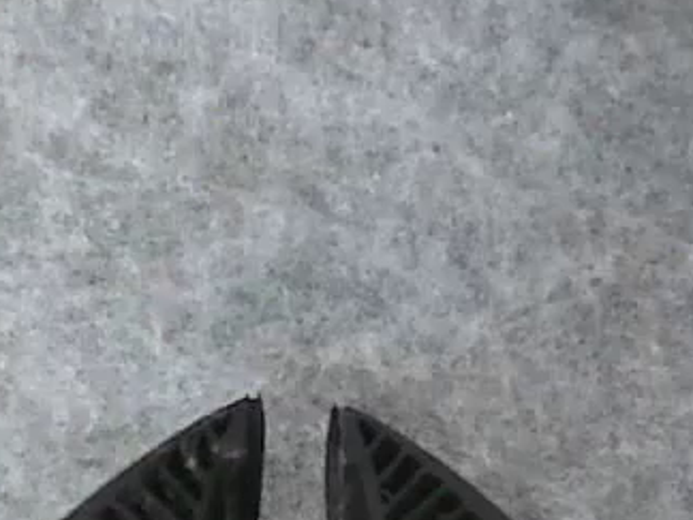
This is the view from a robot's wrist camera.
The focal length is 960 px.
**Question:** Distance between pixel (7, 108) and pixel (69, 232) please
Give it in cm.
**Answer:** 2.0 cm.

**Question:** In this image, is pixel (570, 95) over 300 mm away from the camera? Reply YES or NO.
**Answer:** NO.

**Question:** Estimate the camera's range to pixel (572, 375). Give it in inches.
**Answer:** 5.6 in.

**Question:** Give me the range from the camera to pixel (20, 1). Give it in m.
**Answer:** 0.142 m.

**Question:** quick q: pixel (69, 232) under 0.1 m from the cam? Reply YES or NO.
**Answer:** NO.

